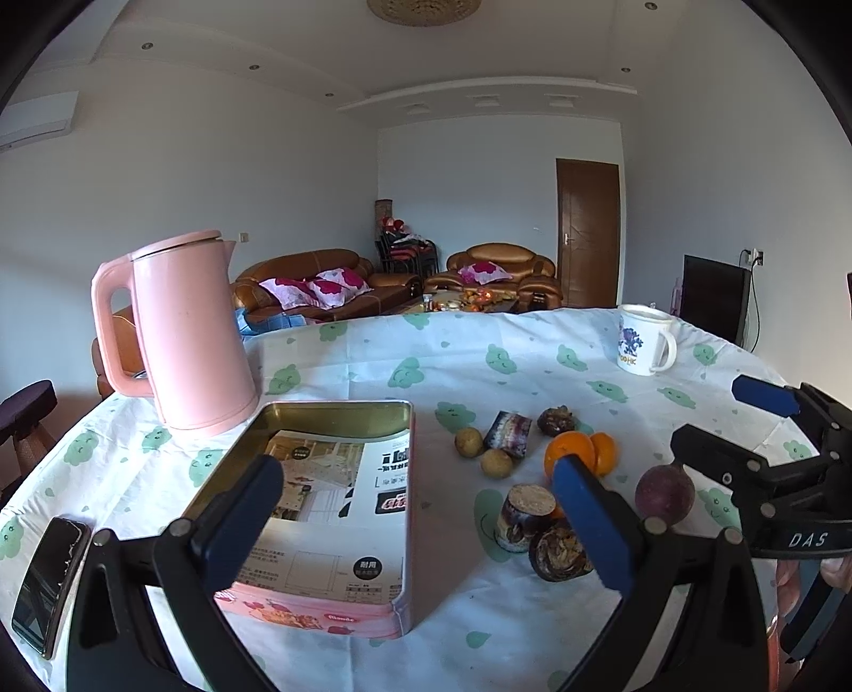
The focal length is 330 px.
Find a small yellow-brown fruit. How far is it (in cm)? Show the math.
Location: (495, 462)
Endpoints: (480, 464), (513, 464)
Span in the image = 513 - 480 = 33 px
Physical span ≈ 2.7 cm
Depth = focal length × physical span / span in the image = 330 × 2.7 / 33 = 27.0 cm
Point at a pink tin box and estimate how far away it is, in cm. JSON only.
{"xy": [326, 566], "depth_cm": 18.1}
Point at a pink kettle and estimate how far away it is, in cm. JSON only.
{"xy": [199, 382], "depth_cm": 30.7}
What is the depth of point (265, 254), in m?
2.772
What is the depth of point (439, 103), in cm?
317.9
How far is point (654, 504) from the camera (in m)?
0.171
